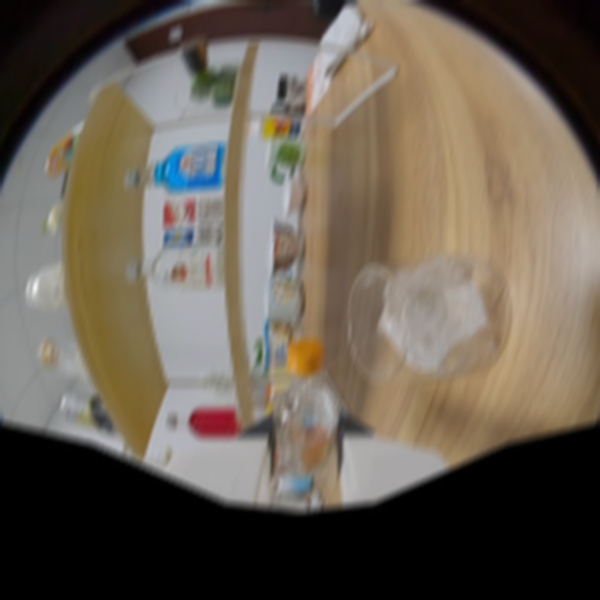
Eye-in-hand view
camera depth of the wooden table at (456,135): 4 inches
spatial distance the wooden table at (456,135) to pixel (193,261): 9 inches
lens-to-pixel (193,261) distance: 7 inches
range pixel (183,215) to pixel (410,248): 78 inches
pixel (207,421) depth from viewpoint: 9 inches
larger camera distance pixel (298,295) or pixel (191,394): Pixel (191,394)
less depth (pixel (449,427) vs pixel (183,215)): Pixel (449,427)
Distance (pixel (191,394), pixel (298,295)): 50 inches
